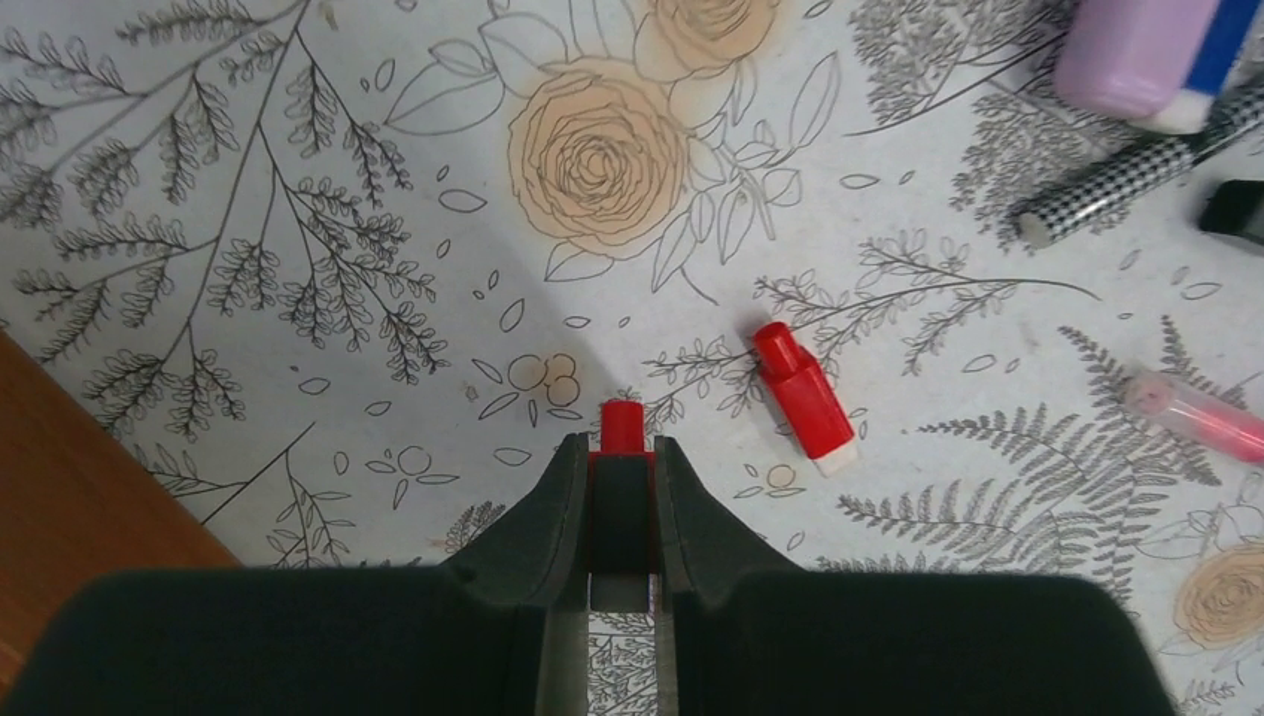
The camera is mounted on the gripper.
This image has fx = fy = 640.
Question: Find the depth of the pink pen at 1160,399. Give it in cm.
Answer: 16.3 centimeters.

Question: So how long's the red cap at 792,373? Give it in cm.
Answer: Approximately 3.4 centimeters.

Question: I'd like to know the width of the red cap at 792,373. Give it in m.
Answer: 0.012 meters

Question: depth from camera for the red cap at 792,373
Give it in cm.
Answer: About 14.9 centimeters from the camera.

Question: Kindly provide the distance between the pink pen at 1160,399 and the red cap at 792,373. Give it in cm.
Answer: My estimate is 10.0 centimeters.

